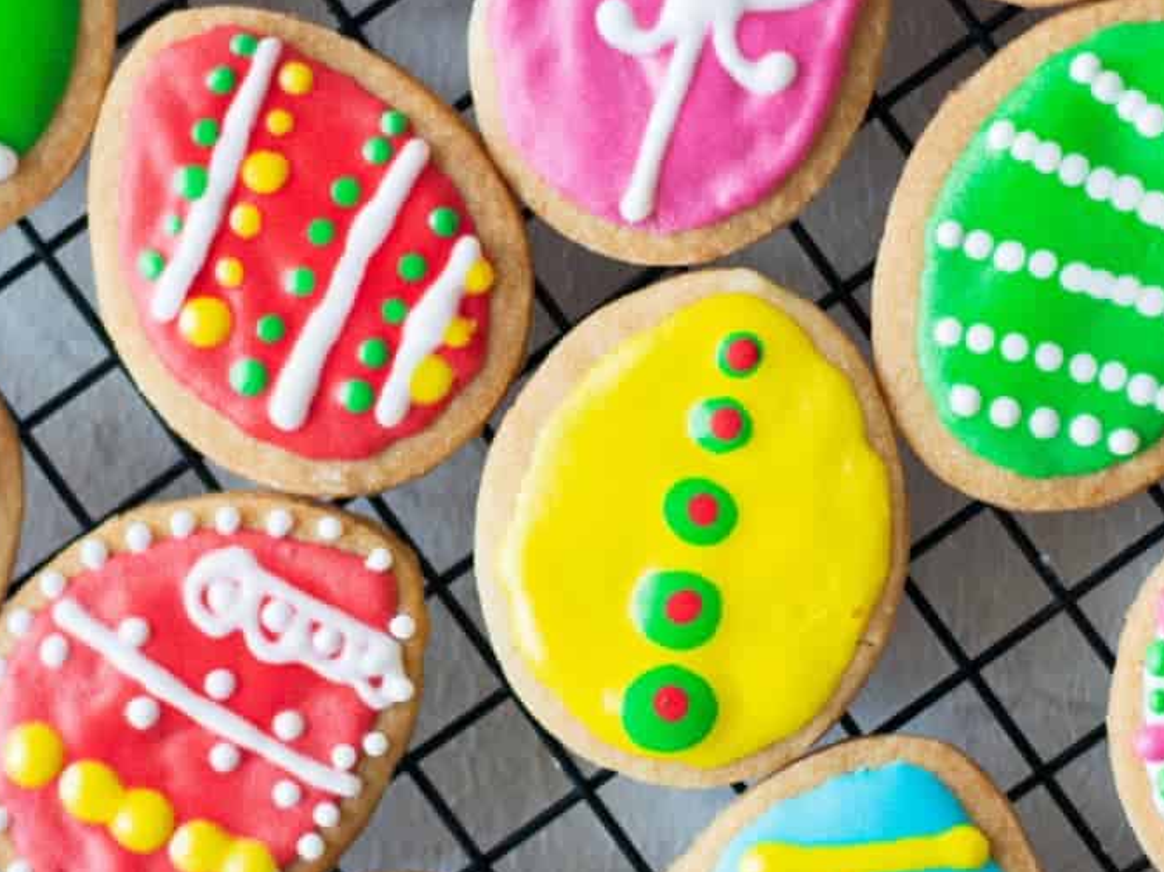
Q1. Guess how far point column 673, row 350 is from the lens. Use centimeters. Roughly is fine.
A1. About 51 cm

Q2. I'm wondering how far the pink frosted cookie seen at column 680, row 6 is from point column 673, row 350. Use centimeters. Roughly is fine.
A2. About 4 cm

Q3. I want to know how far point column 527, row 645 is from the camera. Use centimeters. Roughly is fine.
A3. About 52 cm

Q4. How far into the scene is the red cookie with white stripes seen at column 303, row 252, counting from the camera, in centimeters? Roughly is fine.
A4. About 51 cm

